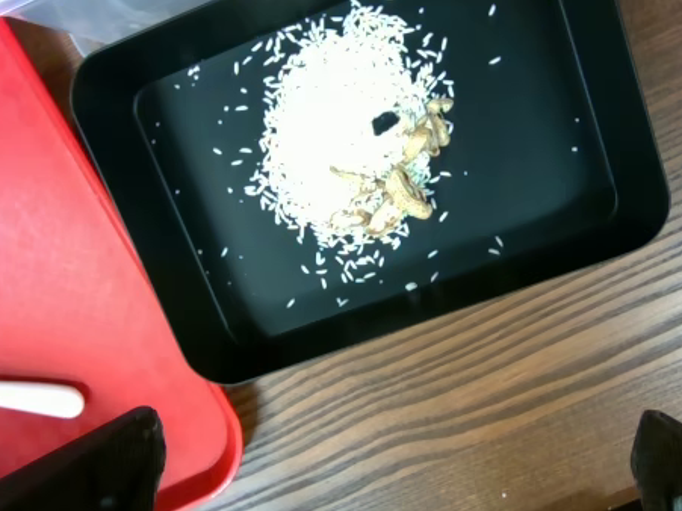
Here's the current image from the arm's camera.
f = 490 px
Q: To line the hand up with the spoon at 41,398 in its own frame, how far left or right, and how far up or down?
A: 229mm to the left, then 143mm down
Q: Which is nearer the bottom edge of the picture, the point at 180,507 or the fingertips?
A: the point at 180,507
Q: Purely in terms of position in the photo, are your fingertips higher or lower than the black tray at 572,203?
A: lower
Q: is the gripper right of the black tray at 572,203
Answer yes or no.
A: no
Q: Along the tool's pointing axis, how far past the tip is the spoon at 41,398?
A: 171mm
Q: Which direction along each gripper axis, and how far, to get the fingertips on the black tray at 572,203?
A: 99mm to the right, then 20mm down, then 197mm forward
